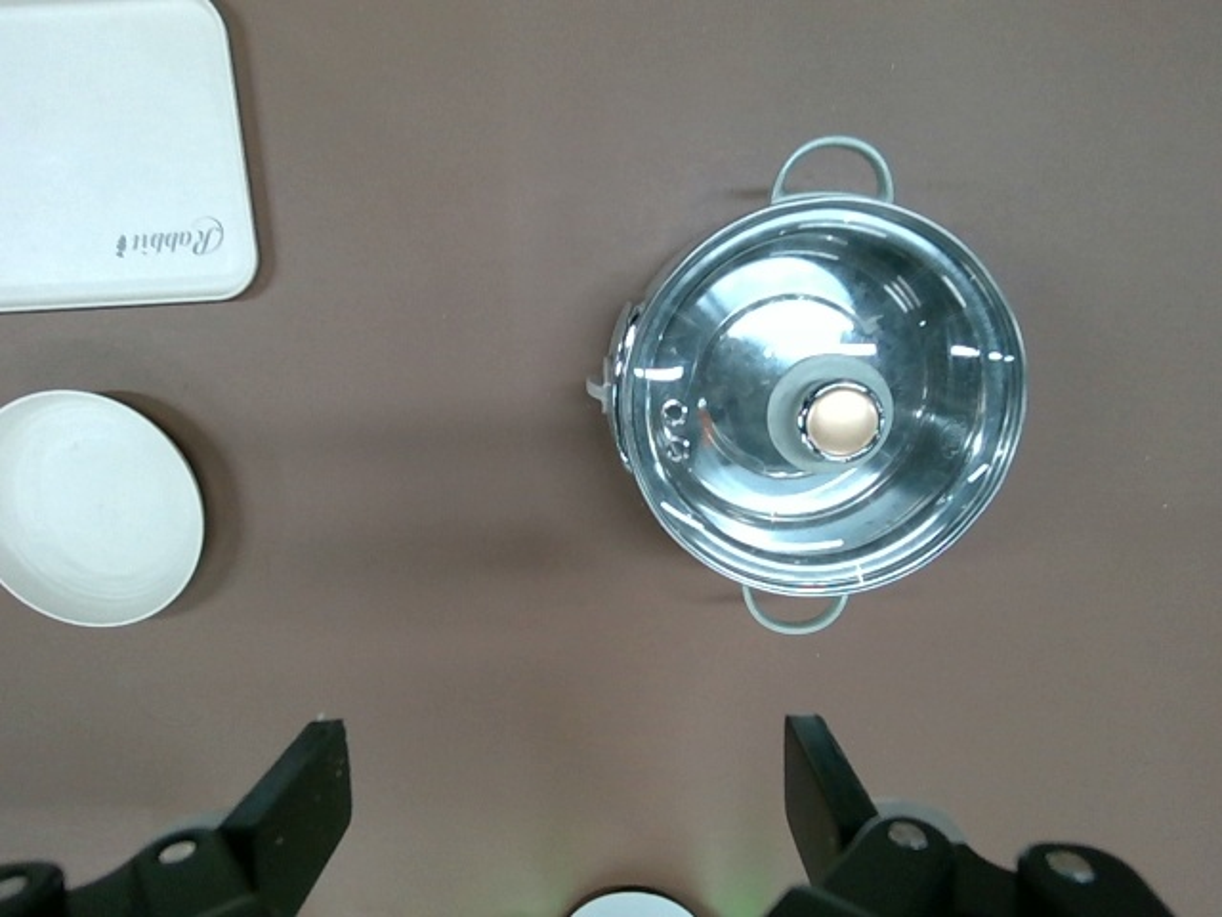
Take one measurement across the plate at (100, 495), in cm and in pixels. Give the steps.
True size ≈ 19.3 cm
Opposite edges: (102, 396), (102, 625)
Size in the image = 625 - 396 = 229 px
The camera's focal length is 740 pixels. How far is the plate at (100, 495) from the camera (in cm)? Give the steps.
Depth = focal length × true size / size in the image = 740 × 19.3 / 229 = 62.4 cm
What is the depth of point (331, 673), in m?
0.635
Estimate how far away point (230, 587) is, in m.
0.623
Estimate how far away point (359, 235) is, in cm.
56.0
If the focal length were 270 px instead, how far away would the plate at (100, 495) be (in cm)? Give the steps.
Depth = focal length × true size / size in the image = 270 × 19.3 / 229 = 22.8 cm
